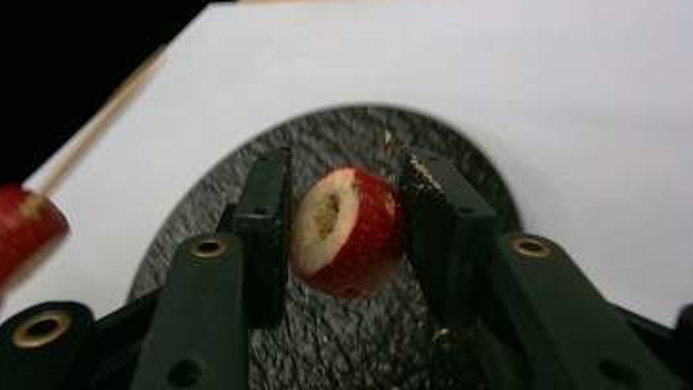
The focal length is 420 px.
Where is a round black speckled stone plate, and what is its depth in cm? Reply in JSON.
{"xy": [369, 343], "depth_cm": 16.8}
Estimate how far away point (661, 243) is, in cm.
15.5
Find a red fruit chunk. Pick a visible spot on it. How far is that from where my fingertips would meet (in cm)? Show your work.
Where the fingertips would meet: pixel (348, 184), depth: about 11.2 cm
Red fruit chunk: pixel (348, 230), depth: about 9.0 cm
Ahead = object depth - fingertip depth = 9.0 - 11.2 = -2.2 cm
Right of the fingertips: about -0.2 cm
Down from the fingertips: about 0.9 cm
Straight-line distance = sqrt(ahead^2 + right^2 + down^2) = sqrt((-2.2)^2 + (-0.2)^2 + 0.9^2) = 2.4 cm
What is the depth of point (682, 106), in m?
0.184
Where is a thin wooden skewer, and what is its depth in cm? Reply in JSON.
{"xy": [62, 171], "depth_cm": 45.6}
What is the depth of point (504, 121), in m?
0.224
